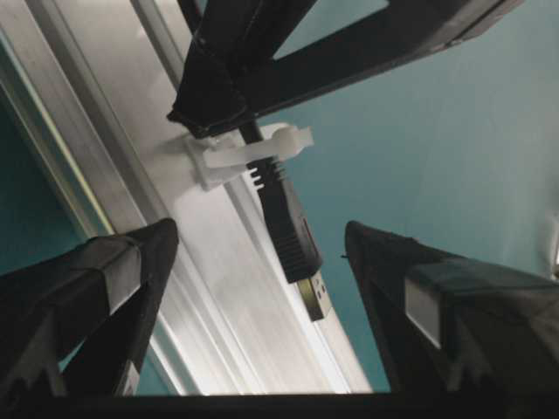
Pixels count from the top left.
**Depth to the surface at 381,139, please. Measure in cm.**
26.9 centimetres

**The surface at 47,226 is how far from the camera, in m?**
0.176 metres

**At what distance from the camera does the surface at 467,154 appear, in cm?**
31.0 centimetres

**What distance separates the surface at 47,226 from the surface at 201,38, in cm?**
8.1 centimetres

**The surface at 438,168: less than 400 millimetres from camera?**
yes

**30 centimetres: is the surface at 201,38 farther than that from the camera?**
no

